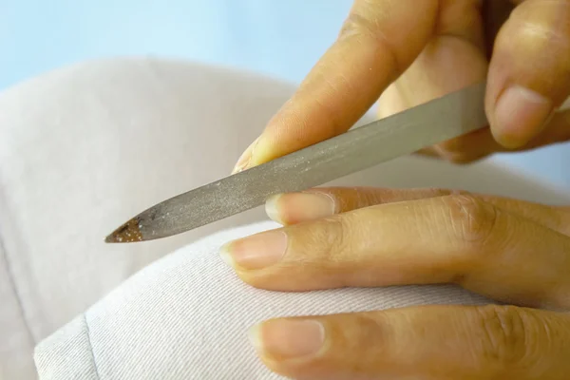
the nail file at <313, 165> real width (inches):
0.3
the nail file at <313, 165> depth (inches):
7.6
